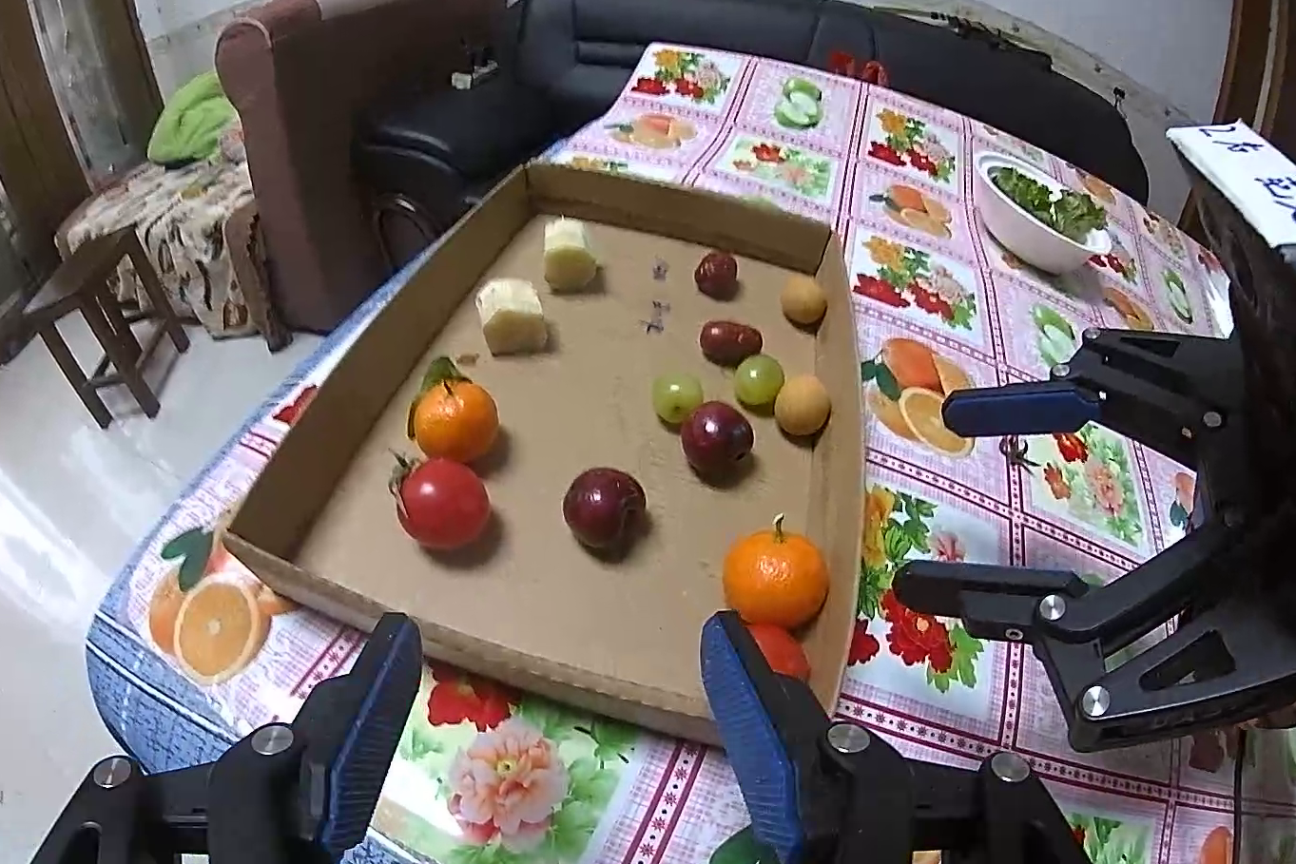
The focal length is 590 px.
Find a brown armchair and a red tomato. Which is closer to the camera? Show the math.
Brown armchair: at (348, 43), depth ~ 100.5 cm
Red tomato: at (443, 502), depth ~ 19.7 cm
Depths: 19.7 < 100.5
Closer to the camera: red tomato
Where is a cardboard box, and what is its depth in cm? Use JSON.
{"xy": [522, 609], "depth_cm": 20.1}
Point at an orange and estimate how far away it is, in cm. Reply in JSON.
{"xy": [776, 579], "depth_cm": 17.5}
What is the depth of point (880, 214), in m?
0.390
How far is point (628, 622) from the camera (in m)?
0.198
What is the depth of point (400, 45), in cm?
114.8
